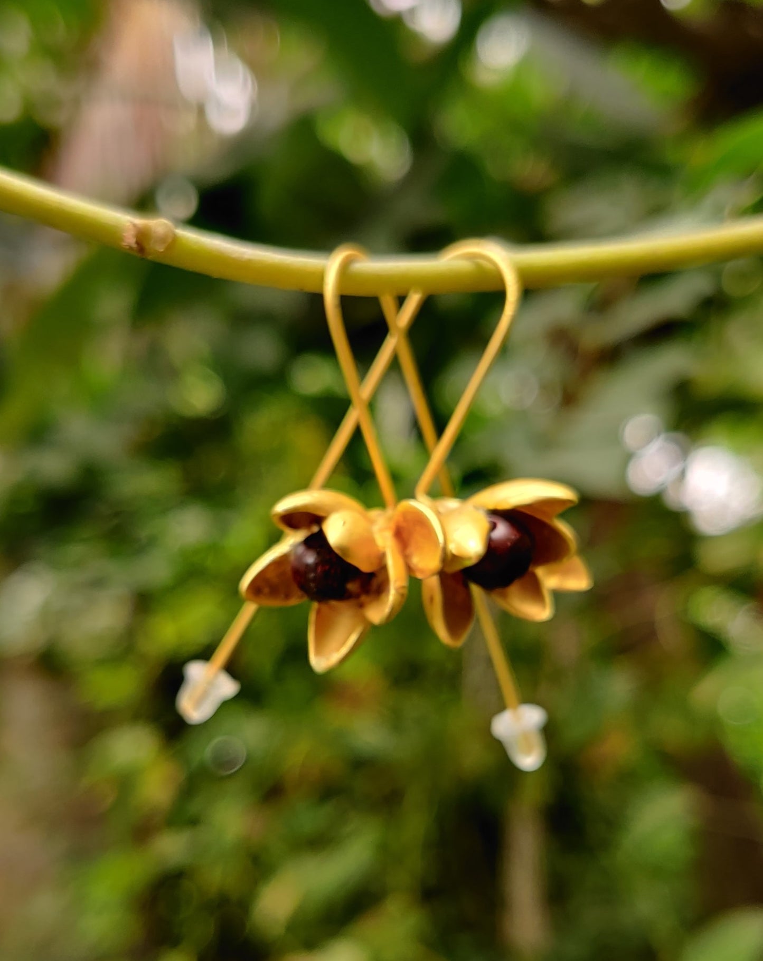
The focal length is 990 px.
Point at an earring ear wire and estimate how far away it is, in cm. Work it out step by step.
Pixel: (449, 491)
Edges: (387, 295), (529, 752)
Size in the image = √((529 − 387)² + (752 − 295)²) = 479 px
True size ≈ 4.6 cm
Distance from the camera = focal length × true size / size in the image = 990 × 4.6 / 479 = 9.5 cm
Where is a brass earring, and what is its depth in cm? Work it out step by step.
Pixel: (496, 536)
Edges: (465, 244), (519, 767)
Size in the image = √((519 − 465)² + (767 − 244)²) = 526 px
True size ≈ 4.6 cm
Distance from the camera = focal length × true size / size in the image = 990 × 4.6 / 526 = 8.7 cm
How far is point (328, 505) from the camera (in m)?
0.085
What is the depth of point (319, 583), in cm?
8.4
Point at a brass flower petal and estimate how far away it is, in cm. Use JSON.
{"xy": [527, 497], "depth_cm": 8.6}
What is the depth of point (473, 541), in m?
0.080
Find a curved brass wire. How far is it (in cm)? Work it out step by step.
Pixel: (315, 482)
Edges: (188, 712), (419, 294)
Size in the image = √((419 − 188)² + (712 − 294)²) = 478 px
True size ≈ 4.5 cm
Distance from the camera = focal length × true size / size in the image = 990 × 4.5 / 478 = 9.3 cm
